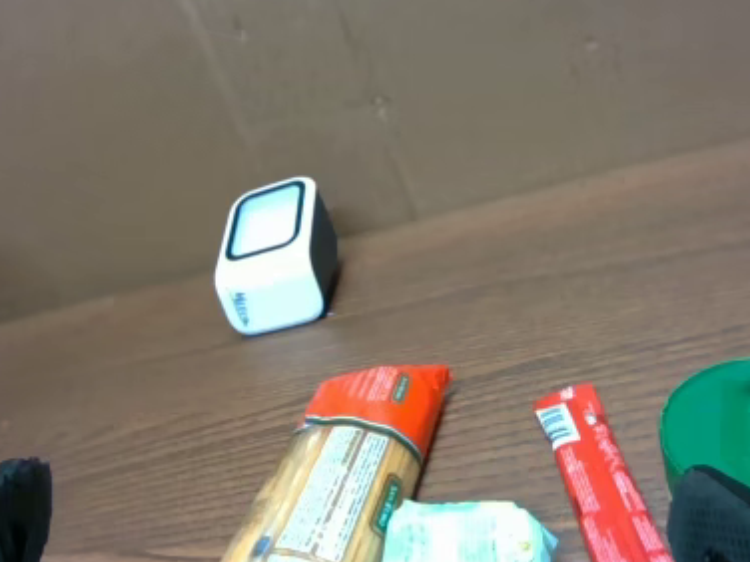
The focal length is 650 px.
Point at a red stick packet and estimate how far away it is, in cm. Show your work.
Position in the image: (619, 531)
Edge pixels: (573, 502), (630, 476)
Size in pixels = √((630 - 573)² + (502 - 476)²) = 63 px
Physical size ≈ 2.8 cm
Distance = focal length · physical size / size in pixels = 650 · 2.8 / 63 = 28.9 cm
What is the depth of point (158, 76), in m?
0.643
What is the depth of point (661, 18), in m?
0.513
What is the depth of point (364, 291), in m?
0.557
